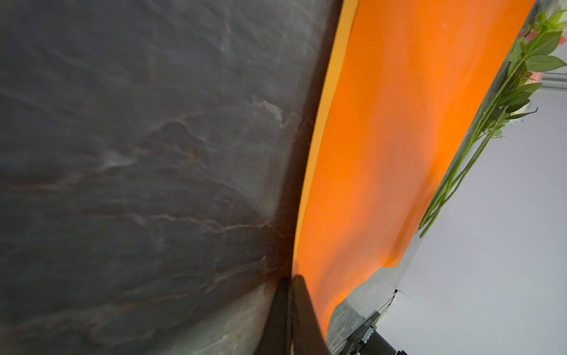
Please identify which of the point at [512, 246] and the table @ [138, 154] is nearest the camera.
the table @ [138, 154]
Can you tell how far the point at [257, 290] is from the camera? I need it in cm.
approximately 10.0 cm
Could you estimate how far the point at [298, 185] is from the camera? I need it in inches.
approximately 3.5 in
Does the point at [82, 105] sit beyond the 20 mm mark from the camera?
yes
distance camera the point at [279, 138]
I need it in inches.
approximately 2.8 in
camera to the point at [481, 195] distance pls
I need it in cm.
approximately 56.7 cm
